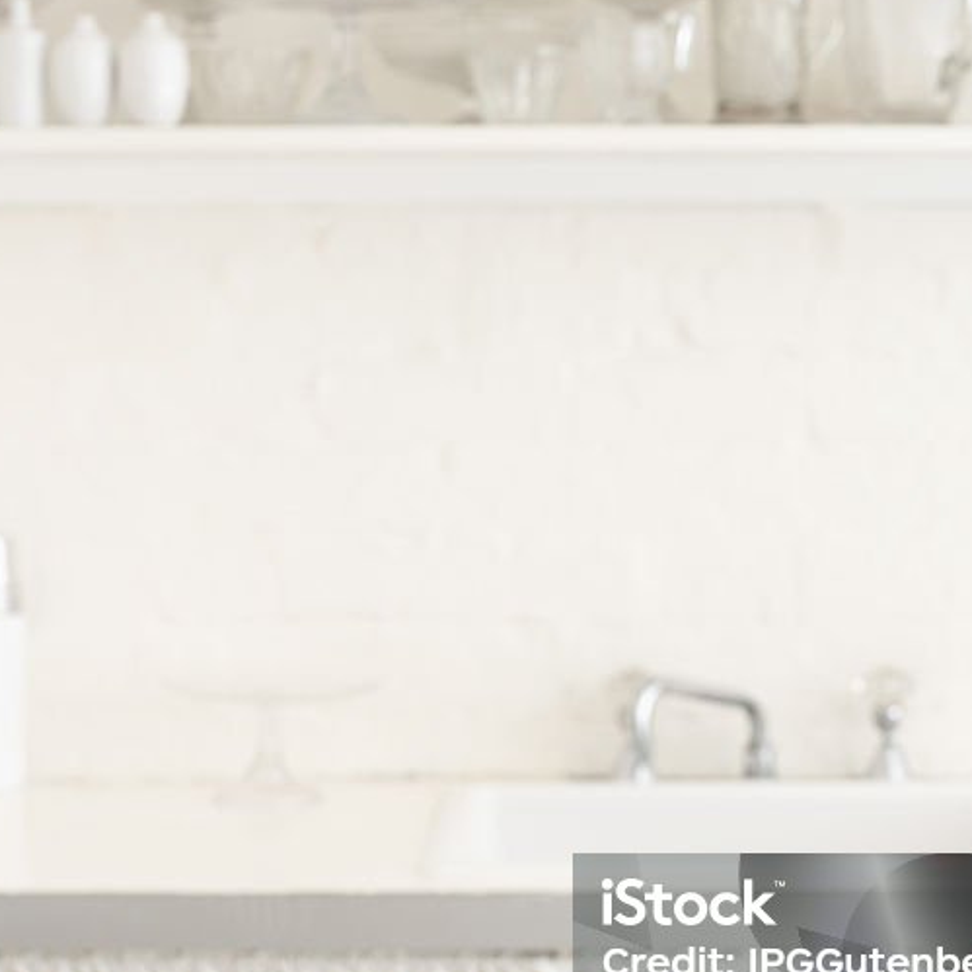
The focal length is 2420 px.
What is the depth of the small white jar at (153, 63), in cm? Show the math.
Edges: (156, 14), (150, 127)
Actual span ≈ 13.0 cm
Apparent span = sqrt((156 - 150)^2 + (127 - 14)^2) = 113 px
Distance from the camera = focal length * actual span / apparent span = 2420 * 13.0 / 113 = 278.4 cm
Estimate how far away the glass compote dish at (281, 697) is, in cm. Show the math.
Edges: (165, 686), (378, 686)
Actual span ≈ 27.0 cm
Apparent span = 378 - 165 = 213 px
Distance from the camera = focal length * actual span / apparent span = 2420 * 27.0 / 213 = 306.8 cm
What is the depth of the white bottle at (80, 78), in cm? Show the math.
Edges: (81, 16), (80, 127)
Actual span ≈ 12.9 cm
Apparent span = sqrt((81 - 80)^2 + (127 - 16)^2) = 111 px
Distance from the camera = focal length * actual span / apparent span = 2420 * 12.9 / 111 = 281.2 cm
